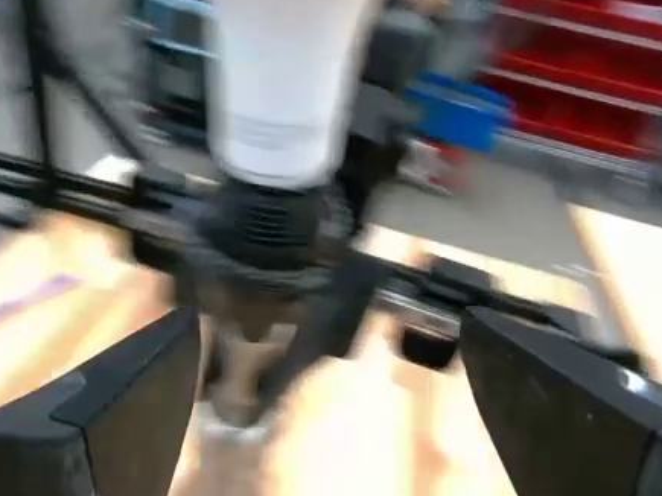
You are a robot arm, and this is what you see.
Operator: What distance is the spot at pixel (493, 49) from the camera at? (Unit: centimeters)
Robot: The camera is 290.1 centimeters from the spot at pixel (493, 49).
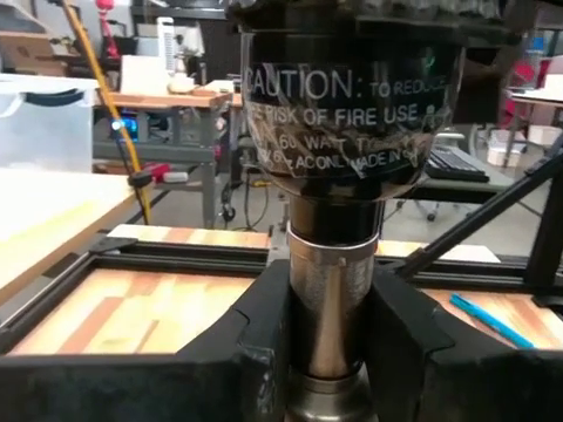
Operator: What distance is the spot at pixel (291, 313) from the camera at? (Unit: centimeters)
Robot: The camera is 8.9 centimeters from the spot at pixel (291, 313).
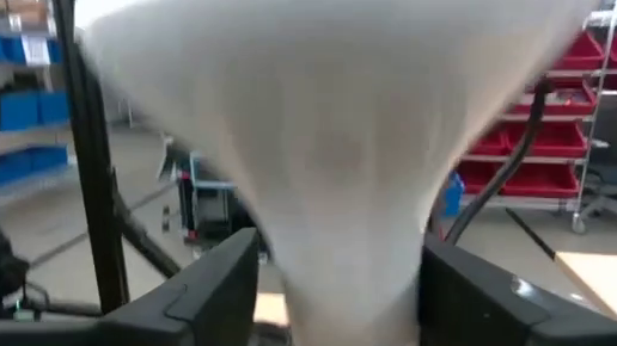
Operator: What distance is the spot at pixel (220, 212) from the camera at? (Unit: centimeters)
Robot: The camera is 250.0 centimeters from the spot at pixel (220, 212).
